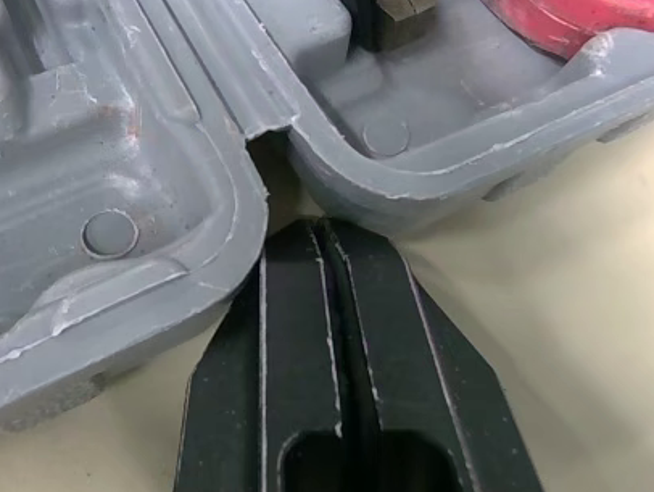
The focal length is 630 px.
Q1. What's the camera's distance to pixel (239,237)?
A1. 7.4 centimetres

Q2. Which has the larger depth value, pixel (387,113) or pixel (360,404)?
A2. pixel (387,113)

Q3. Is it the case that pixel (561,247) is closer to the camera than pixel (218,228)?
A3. no

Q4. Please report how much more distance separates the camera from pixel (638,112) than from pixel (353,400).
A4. 2.8 centimetres

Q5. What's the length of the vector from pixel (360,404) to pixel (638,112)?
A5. 6.0 centimetres

